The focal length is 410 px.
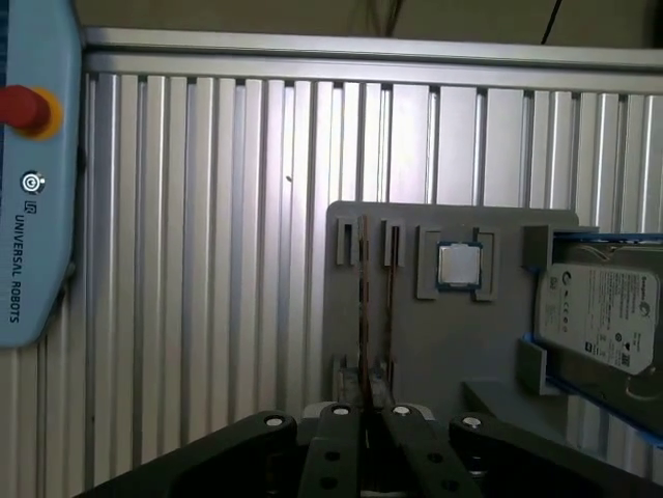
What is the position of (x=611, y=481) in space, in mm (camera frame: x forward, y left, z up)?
(78, -54, -44)

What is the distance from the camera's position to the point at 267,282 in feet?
1.11

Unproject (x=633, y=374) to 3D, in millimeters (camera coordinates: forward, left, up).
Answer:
(226, -169, -67)

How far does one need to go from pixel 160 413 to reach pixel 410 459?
0.32m

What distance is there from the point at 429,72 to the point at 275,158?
144 millimetres

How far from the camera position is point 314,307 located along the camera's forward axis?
1.107 ft

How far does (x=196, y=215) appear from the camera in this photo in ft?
1.10

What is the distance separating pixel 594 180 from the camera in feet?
1.11

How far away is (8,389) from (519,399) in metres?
0.41

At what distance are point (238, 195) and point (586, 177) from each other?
28.9 centimetres

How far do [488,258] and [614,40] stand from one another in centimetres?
26.1

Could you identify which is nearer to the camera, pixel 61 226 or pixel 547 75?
pixel 61 226

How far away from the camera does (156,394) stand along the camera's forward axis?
33.9cm

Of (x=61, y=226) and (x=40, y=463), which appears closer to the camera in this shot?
(x=61, y=226)

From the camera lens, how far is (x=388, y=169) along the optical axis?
335 millimetres

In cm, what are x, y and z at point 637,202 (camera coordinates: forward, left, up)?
(33.9, -25.6, 4.3)

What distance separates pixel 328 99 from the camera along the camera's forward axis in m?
0.33

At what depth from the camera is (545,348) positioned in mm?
313

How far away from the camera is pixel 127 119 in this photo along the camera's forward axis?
1.083 ft

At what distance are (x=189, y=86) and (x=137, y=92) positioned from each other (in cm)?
4.1

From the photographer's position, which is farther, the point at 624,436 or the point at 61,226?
the point at 624,436
